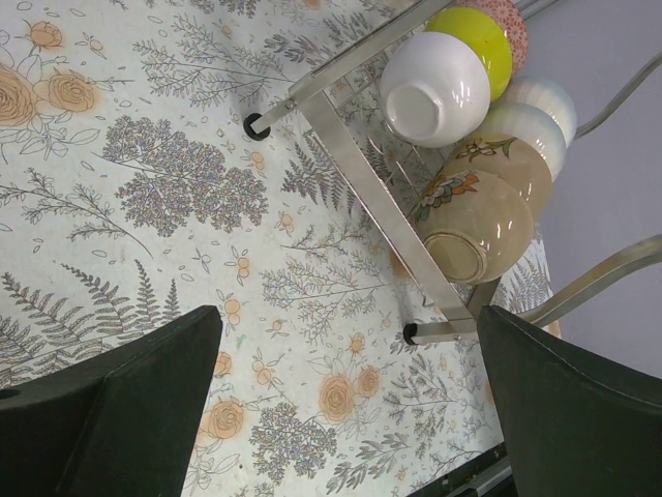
Prompt: Which is the closer one to the gripper tips, the yellow bowl located at (485, 36) or the white bowl located at (433, 88)? Answer in a sentence.
Response: Between the yellow bowl located at (485, 36) and the white bowl located at (433, 88), the end effector is closest to the white bowl.

